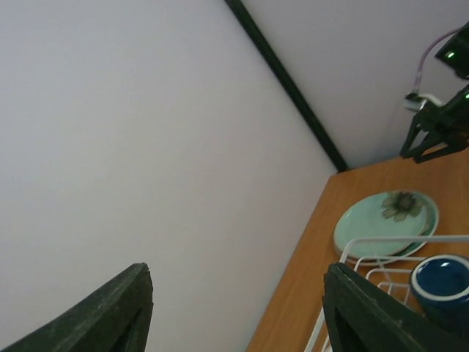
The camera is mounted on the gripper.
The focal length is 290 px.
Depth-wise, along the approach, the cup lies in front of the fingers by 0.208 meters.
In this image, the cup sits on the gripper's right.
